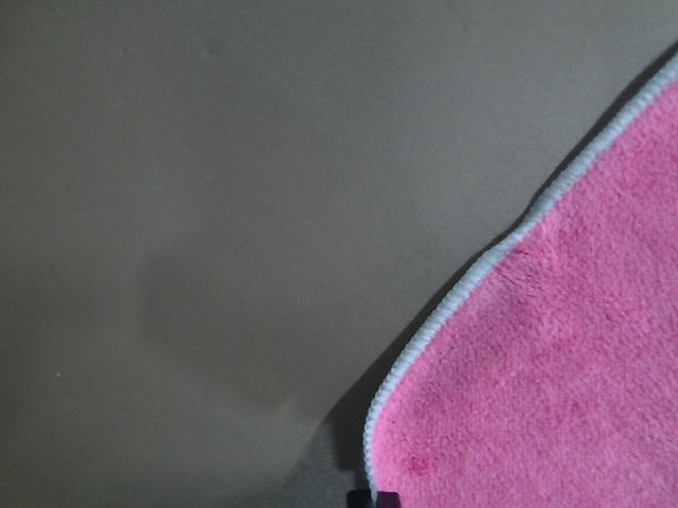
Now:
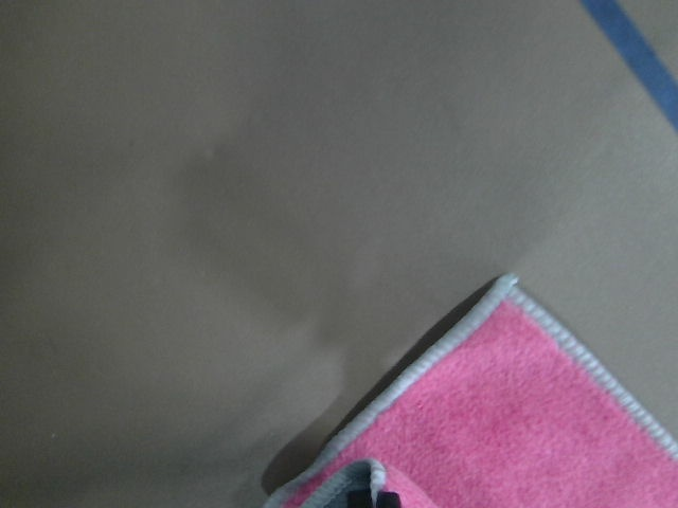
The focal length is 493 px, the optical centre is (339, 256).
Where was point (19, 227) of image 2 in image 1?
[13, 154]
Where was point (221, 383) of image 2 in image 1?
[237, 301]
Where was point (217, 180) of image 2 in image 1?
[214, 84]
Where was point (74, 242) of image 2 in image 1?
[71, 165]
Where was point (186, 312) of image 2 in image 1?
[193, 227]
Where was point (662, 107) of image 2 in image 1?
out of view
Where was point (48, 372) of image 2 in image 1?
[48, 309]
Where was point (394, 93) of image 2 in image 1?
out of view
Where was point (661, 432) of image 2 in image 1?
out of view
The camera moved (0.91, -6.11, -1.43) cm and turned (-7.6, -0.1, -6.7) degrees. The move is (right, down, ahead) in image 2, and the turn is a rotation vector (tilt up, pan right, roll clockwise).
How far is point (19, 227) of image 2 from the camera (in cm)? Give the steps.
Match in image 1: (13, 154)
Lens distortion: small
Without the rotation = (13, 154) rotated by (7.6, 0.1, 6.7) degrees = (19, 44)
Parallax in y = 44 − 227 = -183 px
Pixels from centre = 44 − 256 = -212 px
Depth = (focal length × move down − pixels from centre × move ahead) ÷ parallax = (493 × (-6.11) − (-212) × (-1.43)) ÷ (-183) = (-3012.23 − 303.16) ÷ (-183) = -3315.39 ÷ (-183) = 18.1 cm
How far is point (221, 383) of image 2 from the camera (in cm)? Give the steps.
Match in image 1: (237, 301)
Lens distortion: small
Without the rotation = (237, 301) rotated by (7.6, 0.1, 6.7) degrees = (237, 223)
Parallax in y = 223 − 383 = -160 px
Pixels from centre = 223 − 256 = -33 px
Depth = (focal length × move down − pixels from centre × move ahead) ÷ parallax = (493 × (-6.11) − (-33) × (-1.43)) ÷ (-160) = (-3012.23 − 47.19) ÷ (-160) = -3059.42 ÷ (-160) = 19.1 cm
